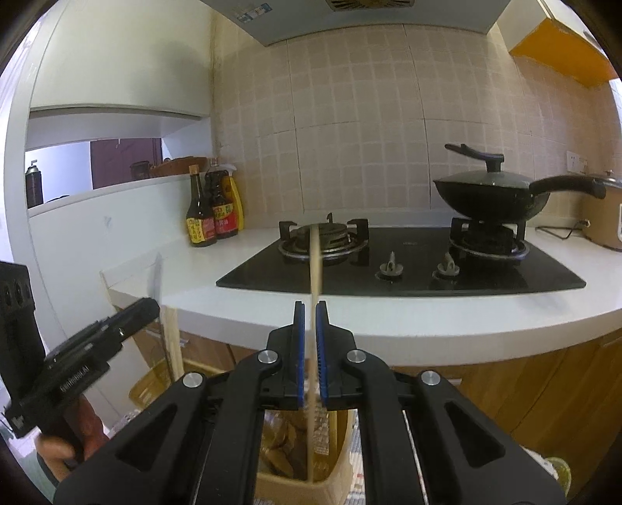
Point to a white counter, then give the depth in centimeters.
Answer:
[389, 315], 28.7 centimeters

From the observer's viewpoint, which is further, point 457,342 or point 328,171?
point 328,171

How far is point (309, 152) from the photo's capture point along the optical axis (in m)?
0.788

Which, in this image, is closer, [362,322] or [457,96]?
[362,322]

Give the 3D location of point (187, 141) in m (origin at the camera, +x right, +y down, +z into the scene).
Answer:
(-0.542, -0.488, 0.872)

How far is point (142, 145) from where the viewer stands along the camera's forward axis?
978mm

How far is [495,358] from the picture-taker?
214 mm

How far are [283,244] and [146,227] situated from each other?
0.423 metres

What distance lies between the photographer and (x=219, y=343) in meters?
0.372

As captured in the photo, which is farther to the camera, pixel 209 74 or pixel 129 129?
pixel 209 74

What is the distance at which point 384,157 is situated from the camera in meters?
0.720

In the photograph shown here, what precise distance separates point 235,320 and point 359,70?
0.835m

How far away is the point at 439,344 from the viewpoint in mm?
233

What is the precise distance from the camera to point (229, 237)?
827 millimetres

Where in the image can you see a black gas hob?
[404,268]

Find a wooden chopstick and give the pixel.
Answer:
[315,256]

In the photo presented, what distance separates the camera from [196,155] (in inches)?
34.58

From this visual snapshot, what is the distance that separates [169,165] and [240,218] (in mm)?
350

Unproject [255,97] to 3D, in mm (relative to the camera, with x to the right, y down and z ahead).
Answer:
(-209, -597, 766)

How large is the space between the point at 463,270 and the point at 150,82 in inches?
39.23
